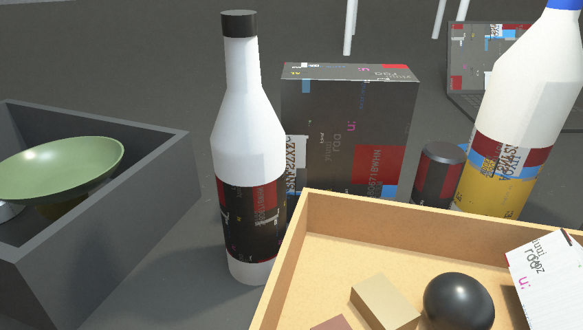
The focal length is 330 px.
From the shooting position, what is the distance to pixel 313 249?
45.3 cm

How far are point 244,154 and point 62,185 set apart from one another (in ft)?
1.009

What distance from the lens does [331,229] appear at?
0.468m

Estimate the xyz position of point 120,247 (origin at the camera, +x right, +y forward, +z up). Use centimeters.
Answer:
(-20.4, 39.9, -9.9)

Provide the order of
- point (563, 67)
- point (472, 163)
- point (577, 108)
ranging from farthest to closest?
point (577, 108) > point (472, 163) > point (563, 67)

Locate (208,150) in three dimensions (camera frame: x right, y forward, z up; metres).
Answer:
(-0.169, 0.681, 0.030)

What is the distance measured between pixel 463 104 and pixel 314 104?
2.056 ft

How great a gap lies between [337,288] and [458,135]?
0.507m

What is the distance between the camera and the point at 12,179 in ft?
1.453

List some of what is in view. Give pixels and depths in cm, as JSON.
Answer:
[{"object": "bowl", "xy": [58, 170], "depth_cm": 48.6}, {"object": "ball", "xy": [458, 303], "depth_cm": 31.7}, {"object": "block", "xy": [383, 304], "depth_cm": 35.4}, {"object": "can", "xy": [438, 174], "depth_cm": 41.1}]

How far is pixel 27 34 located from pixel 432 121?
1.851 meters

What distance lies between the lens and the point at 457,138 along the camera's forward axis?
0.726m

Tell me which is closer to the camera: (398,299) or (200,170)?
(398,299)

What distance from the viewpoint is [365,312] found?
36.1 centimetres

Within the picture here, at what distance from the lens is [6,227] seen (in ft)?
1.595

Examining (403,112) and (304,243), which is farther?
(304,243)

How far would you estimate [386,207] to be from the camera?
423mm

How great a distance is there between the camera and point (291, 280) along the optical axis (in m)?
0.407
